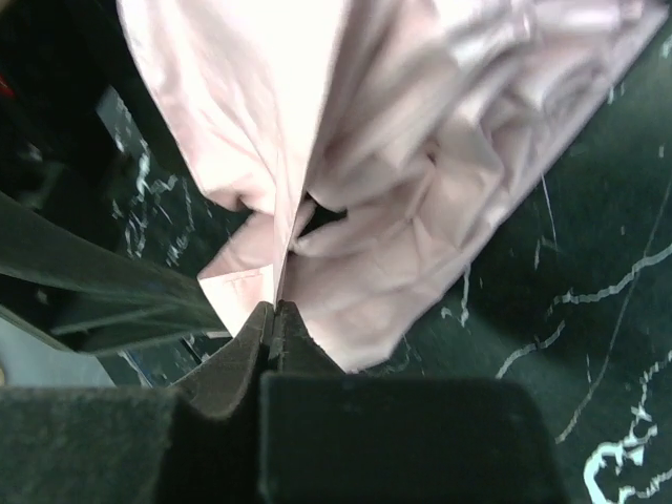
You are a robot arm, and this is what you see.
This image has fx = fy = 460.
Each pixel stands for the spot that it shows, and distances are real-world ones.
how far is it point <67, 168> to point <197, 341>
roughly 174 mm
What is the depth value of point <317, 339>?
roughly 176 mm
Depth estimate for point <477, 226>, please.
roughly 167 mm
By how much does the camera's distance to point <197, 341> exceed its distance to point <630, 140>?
roughly 163 mm
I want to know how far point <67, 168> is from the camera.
roughly 165 mm
